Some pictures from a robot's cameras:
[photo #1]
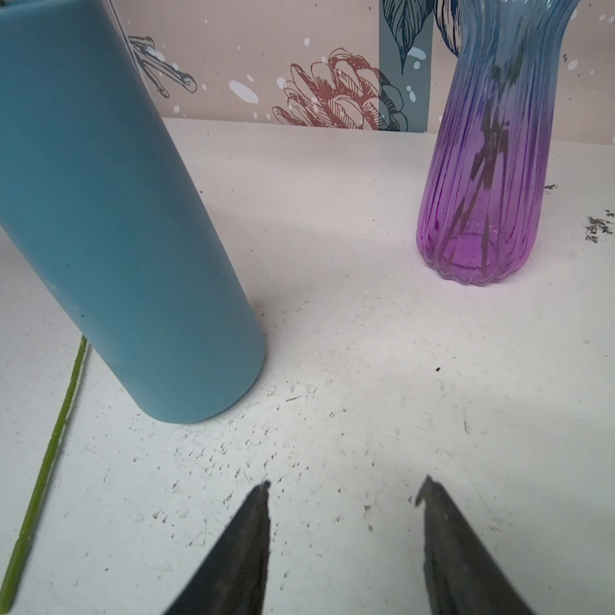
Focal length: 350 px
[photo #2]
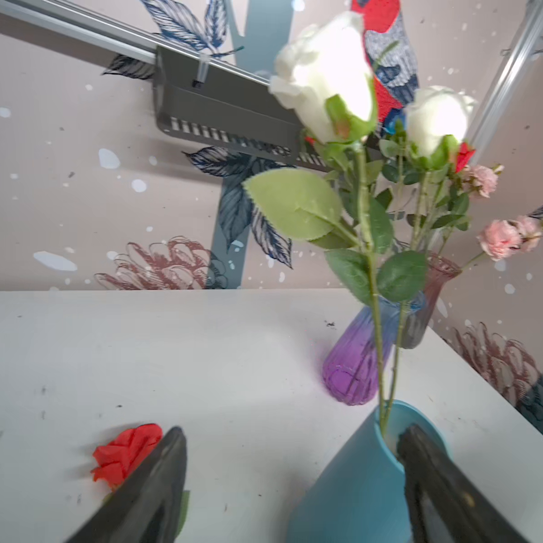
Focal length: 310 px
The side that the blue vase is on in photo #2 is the right.
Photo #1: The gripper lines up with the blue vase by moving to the left.
